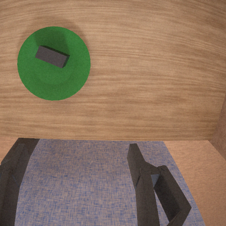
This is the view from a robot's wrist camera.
Gripper pointing at the plate seen at (x=49, y=75) with under 1.9 inches of offset from its axis? Answer yes or no. Answer: no
Question for the scene: gripper goes 5.2 inches ahead in its facing direction — is the plate seen at (x=49, y=75) still beyond it? Answer yes or no. Answer: yes
The gripper needs to line up with the block seen at (x=52, y=56); what side-to-side move does that take? Use inches. Positive means right. Answer: -2.8
